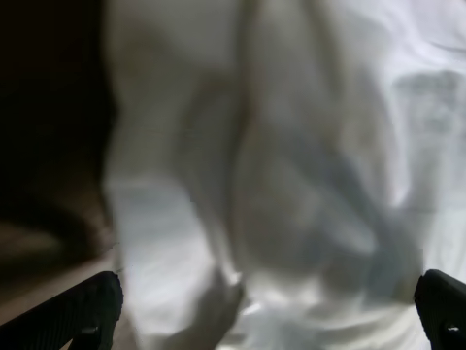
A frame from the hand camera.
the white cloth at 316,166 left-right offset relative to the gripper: right 21 mm
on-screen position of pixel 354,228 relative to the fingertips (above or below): above
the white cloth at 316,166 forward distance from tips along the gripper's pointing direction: 55 mm
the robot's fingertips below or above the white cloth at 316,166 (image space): below
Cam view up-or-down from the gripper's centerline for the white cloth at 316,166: up
